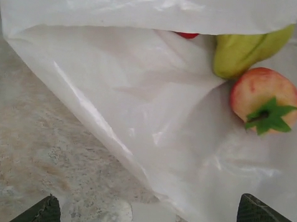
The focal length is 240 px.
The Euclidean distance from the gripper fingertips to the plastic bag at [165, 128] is 10.2 cm.
